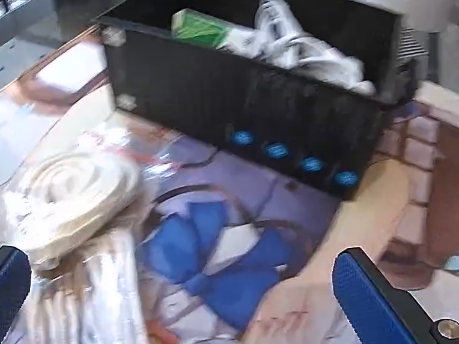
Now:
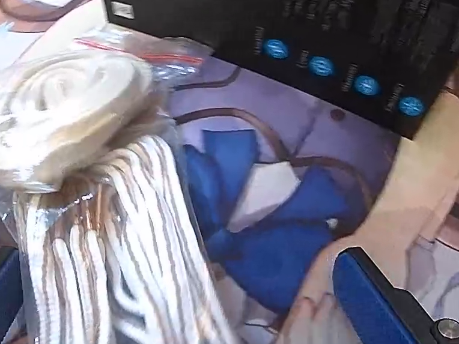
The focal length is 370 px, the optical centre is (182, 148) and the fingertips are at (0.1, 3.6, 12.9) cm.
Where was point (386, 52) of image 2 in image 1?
[322, 140]
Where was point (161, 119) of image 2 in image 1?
[143, 208]
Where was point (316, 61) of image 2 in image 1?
[274, 147]
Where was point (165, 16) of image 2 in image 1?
[159, 110]
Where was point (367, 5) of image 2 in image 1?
[306, 108]
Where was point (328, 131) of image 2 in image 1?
[283, 199]
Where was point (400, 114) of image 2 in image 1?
[336, 185]
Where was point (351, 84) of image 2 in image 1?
[300, 163]
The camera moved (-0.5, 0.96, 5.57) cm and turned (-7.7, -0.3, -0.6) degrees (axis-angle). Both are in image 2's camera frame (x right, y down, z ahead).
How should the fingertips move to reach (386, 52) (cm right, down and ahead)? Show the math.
In image 1: (322, 140)
Lens distortion: too large to triangulate
Depth ≈ 12.1 cm
Right of the camera ≈ 7.7 cm
Down from the camera ≈ -3.6 cm
From the fingertips = (right, down, depth) − fingertips = (7.7, -3.6, 12.1) − (0.1, 3.6, 12.9) = (7.6, -7.2, -0.8) cm
Between the fingers? no
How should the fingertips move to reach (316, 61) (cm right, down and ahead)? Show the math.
In image 1: (274, 147)
Lens distortion: too large to triangulate
Depth ≈ 14.5 cm
Right of the camera ≈ 5.6 cm
Down from the camera ≈ -3.6 cm
From the fingertips = (right, down, depth) − fingertips = (5.6, -3.6, 14.5) − (0.1, 3.6, 12.9) = (5.5, -7.2, 1.6) cm
Between the fingers? no
